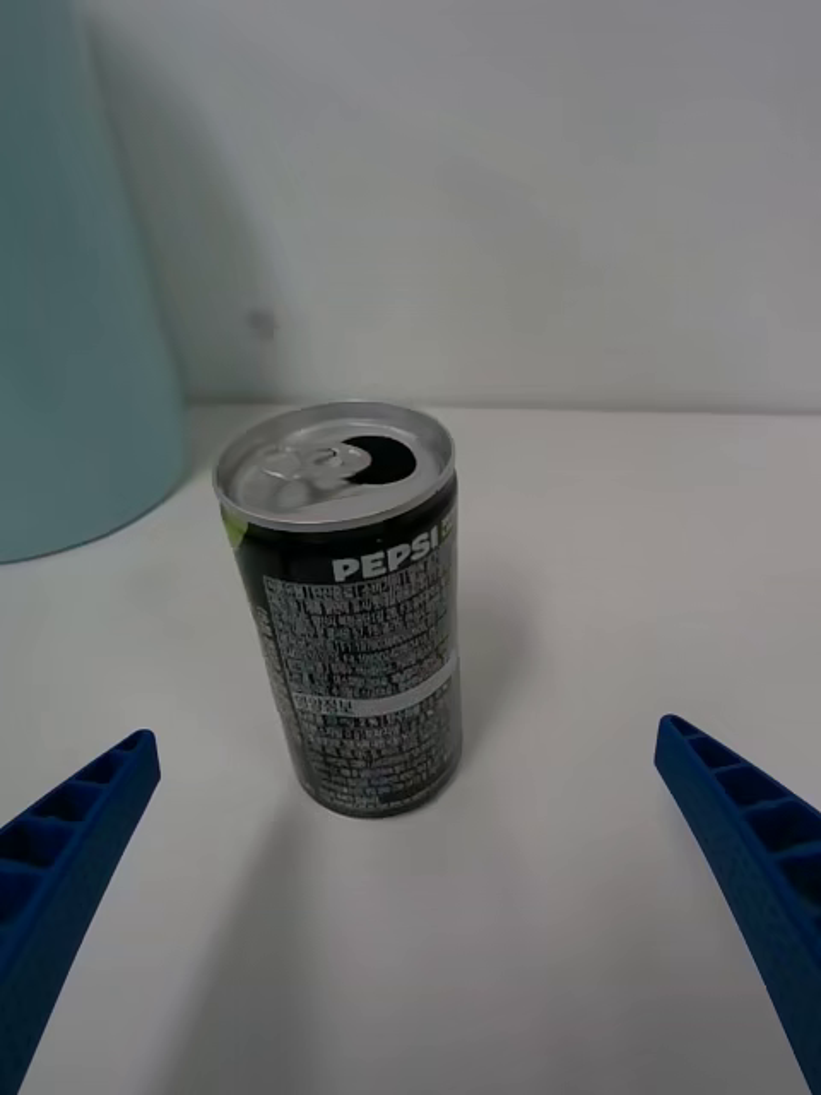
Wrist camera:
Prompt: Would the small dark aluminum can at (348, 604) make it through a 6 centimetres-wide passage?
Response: yes

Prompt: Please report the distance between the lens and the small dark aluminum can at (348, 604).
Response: approx. 13.9 centimetres

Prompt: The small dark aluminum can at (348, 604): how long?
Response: approx. 11.3 centimetres

